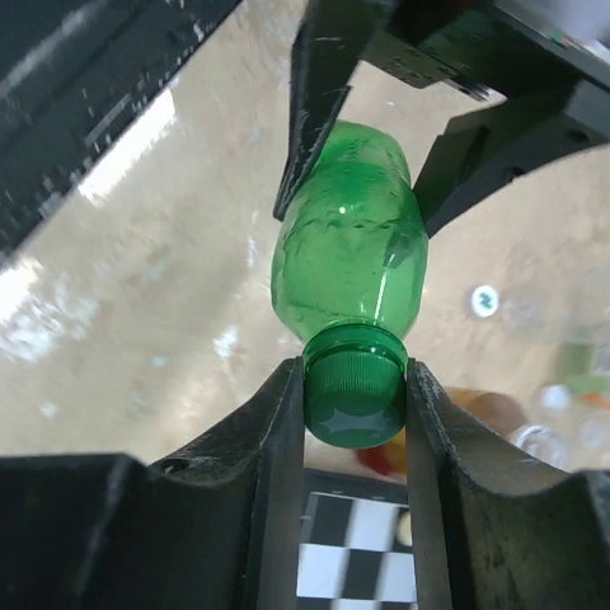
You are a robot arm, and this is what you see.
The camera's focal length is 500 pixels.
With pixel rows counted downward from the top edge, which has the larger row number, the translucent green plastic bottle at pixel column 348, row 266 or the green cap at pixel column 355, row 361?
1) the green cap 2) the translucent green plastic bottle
1

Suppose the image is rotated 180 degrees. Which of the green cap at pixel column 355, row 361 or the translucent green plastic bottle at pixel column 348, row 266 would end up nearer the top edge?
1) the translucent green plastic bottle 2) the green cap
2

